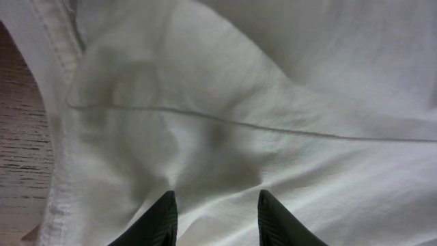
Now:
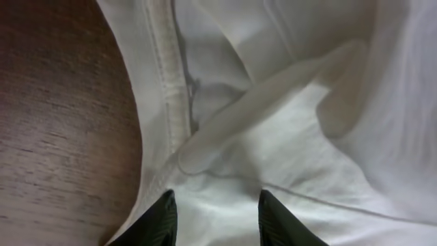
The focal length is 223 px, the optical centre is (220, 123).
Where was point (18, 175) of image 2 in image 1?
out of view
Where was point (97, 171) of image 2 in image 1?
[20, 138]
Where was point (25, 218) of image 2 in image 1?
out of view
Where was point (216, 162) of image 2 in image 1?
[143, 104]
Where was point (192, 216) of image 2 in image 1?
[141, 172]
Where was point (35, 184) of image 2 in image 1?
out of view
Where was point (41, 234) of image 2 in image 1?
out of view
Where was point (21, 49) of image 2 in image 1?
out of view
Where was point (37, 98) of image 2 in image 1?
out of view
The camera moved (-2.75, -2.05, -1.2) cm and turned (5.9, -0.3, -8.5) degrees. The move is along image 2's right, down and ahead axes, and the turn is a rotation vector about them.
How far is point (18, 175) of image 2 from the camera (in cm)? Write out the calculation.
Same point in image 1: out of view, so can't triangulate
Depth ≈ 11.0 cm
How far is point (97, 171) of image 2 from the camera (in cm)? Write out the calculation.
Same point in image 1: (20, 138)
Lens distortion: small
Corrected for the turn = (20, 138) rotated by (-5.9, 0.3, 8.5) degrees = (19, 131)
Disparity in x = 19 − 97 = -78 px
Pixels from centre = 19 − 220 = -201 px
Depth = (focal length × move right − pixels from centre × move ahead) / disparity = (223 × (-2.75) − (-201) × (-1.2)) / (-78) = (-613.25 − 241.2) / (-78) = -854.45 / (-78) = 11.0 cm
